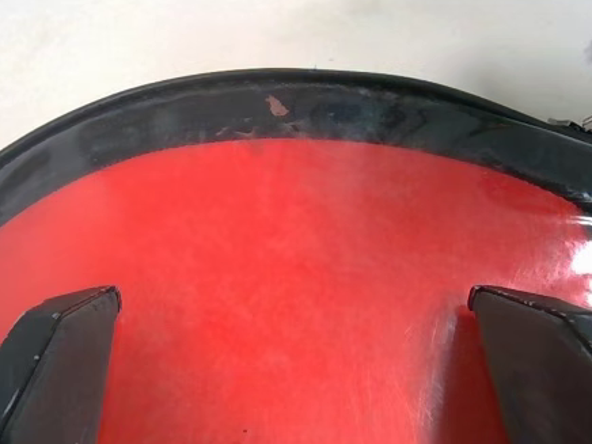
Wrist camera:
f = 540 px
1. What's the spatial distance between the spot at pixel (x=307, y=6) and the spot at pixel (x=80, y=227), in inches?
It comes to 5.7 inches.
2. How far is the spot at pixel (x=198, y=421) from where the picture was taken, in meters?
Looks like 0.094 meters.
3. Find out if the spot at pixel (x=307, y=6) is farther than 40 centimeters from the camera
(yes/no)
no
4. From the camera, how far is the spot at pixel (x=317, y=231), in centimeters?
Its depth is about 12.1 centimeters.
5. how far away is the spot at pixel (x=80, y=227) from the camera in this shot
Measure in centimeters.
12.1 centimeters, roughly.
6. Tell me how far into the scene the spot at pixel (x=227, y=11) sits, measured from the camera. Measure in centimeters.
22.1 centimeters or so.
